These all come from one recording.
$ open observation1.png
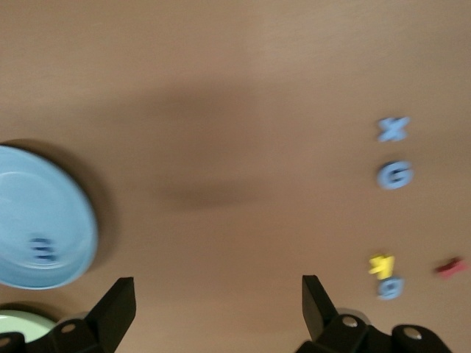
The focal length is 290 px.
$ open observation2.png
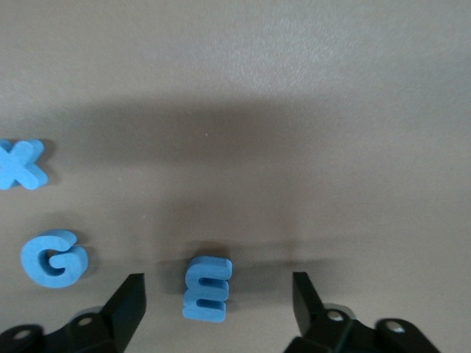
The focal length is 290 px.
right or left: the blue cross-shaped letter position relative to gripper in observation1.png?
right
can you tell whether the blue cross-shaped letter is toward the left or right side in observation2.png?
left
